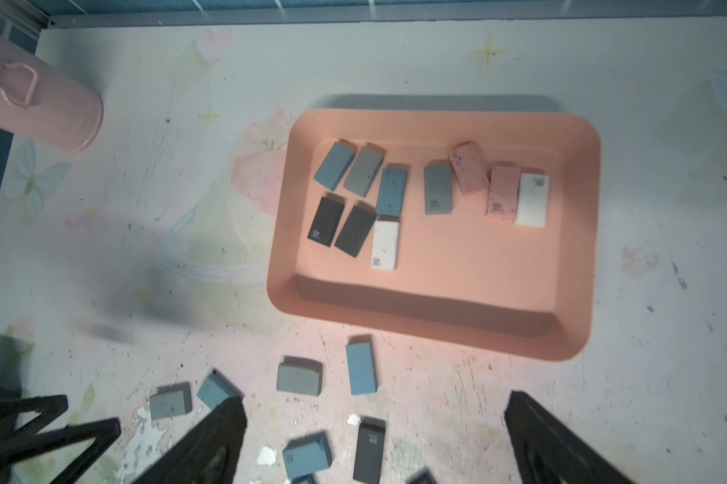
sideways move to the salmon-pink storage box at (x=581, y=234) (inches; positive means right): +7
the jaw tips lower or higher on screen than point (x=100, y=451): higher
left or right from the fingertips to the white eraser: right
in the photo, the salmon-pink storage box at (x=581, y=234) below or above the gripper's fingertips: above
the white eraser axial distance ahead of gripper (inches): 7
